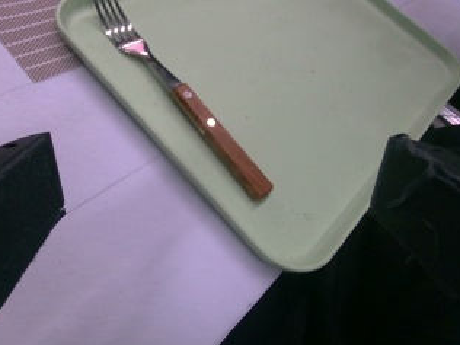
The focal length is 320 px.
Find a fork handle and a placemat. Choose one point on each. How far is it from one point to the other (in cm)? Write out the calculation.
Fork handle: at (248, 173), depth ≈ 20.9 cm
Placemat: at (21, 19), depth ≈ 23.5 cm
Difference in the image plane ≈ 20.2 cm
Depth difference = 23.5 − 20.9 = 2.6 cm
Total distance = √(difference in the image plane² + depth difference²) = √(20.2² + 2.6²) = 20.4 cm
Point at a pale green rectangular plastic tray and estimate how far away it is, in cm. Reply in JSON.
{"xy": [320, 76], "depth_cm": 29.8}
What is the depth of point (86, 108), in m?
0.214
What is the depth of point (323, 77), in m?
0.299
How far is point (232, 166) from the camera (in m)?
0.211
